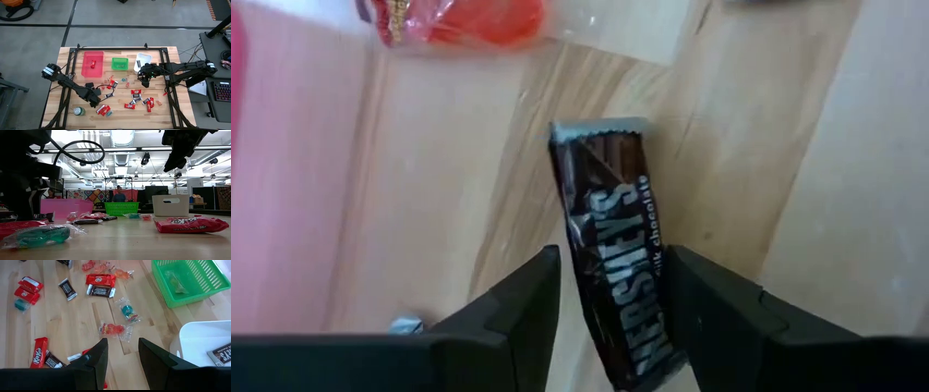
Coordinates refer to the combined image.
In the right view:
Input: My fingers vs the orange sweet at (x=466, y=20): how far apart, left to right? Answer in cm.
Output: left: 4.6 cm
Input: How far ahead of the fingertips is the orange sweet at (x=466, y=20), measured along the gripper's pointing direction? Answer in cm.
Output: 2.3 cm
Input: Q: Based on the wrist camera image, which vertical direction must the end effector shift to point directly at the orange sweet at (x=466, y=20)?
Output: up
